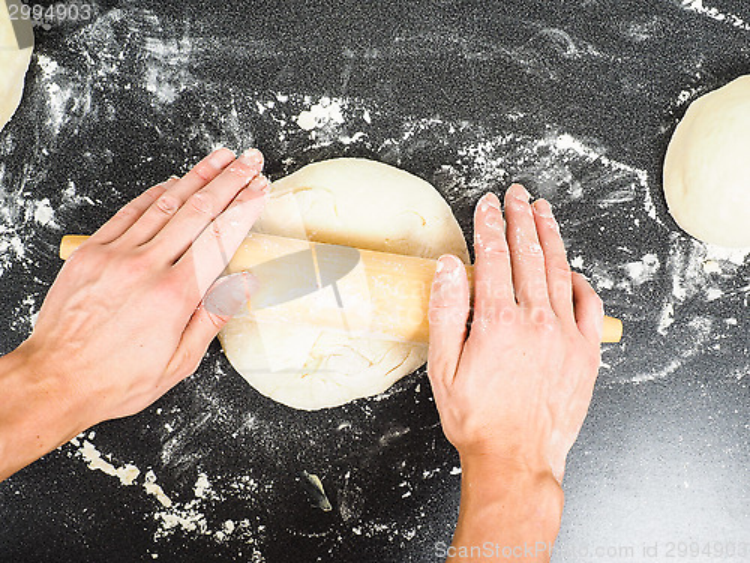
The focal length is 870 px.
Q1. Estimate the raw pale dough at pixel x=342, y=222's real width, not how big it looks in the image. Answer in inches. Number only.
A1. 7.2

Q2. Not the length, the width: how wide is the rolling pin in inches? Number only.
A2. 2.1

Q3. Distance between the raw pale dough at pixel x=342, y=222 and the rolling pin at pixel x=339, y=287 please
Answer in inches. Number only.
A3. 2.5

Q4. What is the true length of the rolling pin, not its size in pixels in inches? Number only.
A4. 14.2

